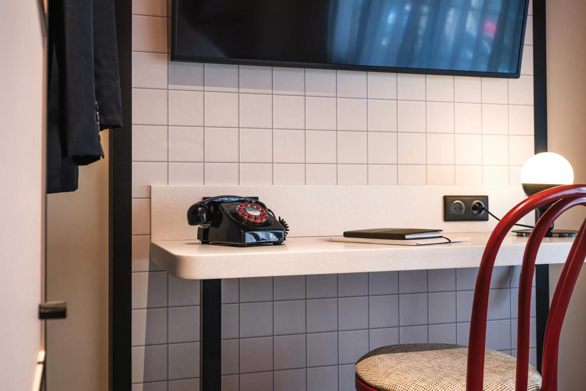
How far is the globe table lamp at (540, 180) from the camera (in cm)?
166.2
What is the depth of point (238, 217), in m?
1.359
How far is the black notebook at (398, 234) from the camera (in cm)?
138.6
